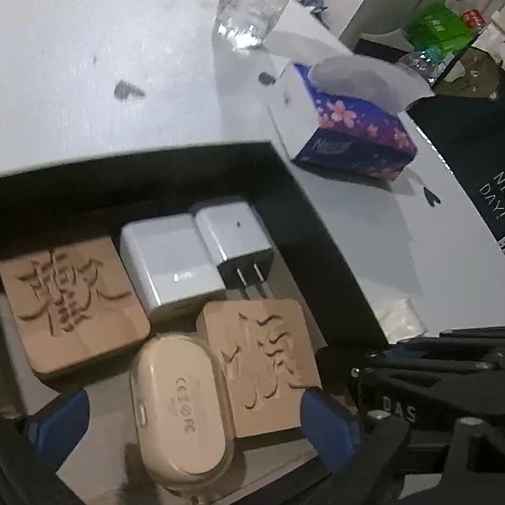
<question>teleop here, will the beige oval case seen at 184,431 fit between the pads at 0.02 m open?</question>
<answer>nope</answer>
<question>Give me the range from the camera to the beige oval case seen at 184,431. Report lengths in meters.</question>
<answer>0.180 m</answer>
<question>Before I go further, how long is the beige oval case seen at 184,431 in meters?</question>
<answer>0.073 m</answer>
